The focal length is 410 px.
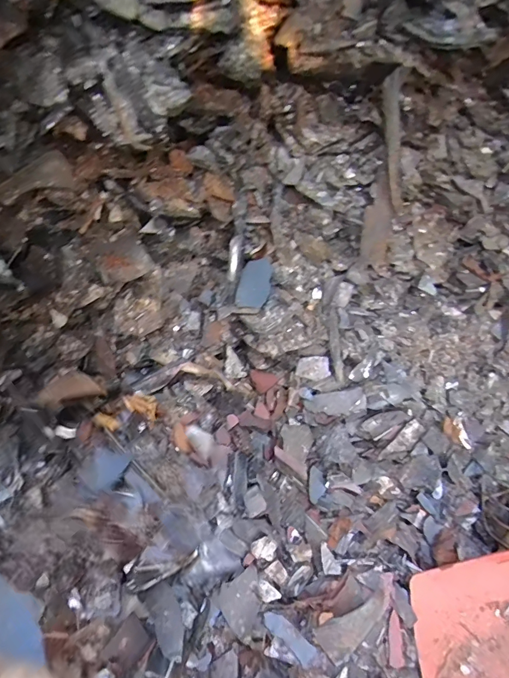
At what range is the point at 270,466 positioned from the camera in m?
0.808

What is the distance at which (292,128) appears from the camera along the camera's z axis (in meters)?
0.724

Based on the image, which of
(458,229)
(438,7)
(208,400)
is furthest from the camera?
(458,229)

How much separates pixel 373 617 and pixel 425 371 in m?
0.490

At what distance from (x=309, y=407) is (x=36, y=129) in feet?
2.237

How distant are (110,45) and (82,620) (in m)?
0.828

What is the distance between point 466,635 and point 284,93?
3.349 feet

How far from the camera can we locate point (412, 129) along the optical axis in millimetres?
743

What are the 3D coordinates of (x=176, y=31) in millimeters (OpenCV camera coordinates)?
(-111, -434, 580)

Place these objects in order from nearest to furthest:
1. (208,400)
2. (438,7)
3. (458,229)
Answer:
(438,7) → (208,400) → (458,229)

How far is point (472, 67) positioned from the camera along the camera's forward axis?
749 mm

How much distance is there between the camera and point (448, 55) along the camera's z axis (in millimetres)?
651

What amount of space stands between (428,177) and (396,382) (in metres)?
0.416

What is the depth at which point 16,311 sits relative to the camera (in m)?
0.657

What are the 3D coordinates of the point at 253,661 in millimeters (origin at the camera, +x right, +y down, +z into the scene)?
(-2, 544, 692)

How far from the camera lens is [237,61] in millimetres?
635

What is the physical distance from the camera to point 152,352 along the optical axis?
821mm

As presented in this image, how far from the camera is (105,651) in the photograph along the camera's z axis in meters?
0.622

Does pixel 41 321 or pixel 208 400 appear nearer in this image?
pixel 41 321

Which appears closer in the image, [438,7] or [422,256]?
[438,7]

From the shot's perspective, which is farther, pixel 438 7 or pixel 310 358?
pixel 310 358

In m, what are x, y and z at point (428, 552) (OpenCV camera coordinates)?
(0.337, 0.412, 0.793)

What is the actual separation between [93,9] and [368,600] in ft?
3.246
